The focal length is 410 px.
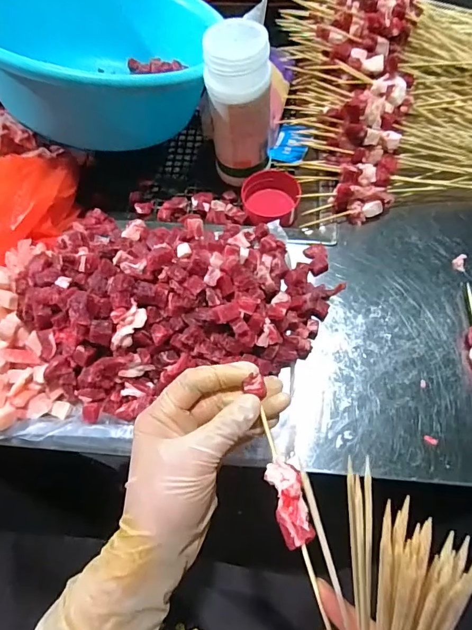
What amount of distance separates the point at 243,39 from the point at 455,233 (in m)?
0.287

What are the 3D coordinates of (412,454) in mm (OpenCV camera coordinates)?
(150, 119, 350)

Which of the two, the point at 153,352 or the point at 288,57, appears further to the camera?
the point at 288,57

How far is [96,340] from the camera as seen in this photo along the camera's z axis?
33.2cm

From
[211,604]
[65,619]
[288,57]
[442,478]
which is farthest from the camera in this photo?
[288,57]

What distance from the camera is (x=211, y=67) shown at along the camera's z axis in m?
0.375

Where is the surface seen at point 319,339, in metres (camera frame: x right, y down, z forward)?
(0.081, 0.023, 0.398)

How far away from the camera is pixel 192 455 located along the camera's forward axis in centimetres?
24.0

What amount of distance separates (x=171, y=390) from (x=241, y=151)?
291mm

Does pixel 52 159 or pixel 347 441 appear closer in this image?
pixel 347 441

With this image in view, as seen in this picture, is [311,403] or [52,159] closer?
[311,403]

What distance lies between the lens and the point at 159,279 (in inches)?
13.63

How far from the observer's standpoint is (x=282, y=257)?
411 mm

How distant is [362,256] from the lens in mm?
434

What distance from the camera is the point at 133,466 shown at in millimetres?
252

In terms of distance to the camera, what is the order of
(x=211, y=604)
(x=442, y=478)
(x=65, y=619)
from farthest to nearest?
(x=211, y=604) → (x=442, y=478) → (x=65, y=619)

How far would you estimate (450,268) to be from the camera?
42.2 cm

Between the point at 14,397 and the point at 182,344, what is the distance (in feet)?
0.510

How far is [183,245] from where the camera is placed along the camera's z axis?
0.362 meters

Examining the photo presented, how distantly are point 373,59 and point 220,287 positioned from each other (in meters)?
0.312

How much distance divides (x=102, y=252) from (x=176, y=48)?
37.2 cm

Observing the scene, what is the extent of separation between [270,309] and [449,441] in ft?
0.627

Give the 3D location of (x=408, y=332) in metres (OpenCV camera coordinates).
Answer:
(0.166, 0.017, 0.396)
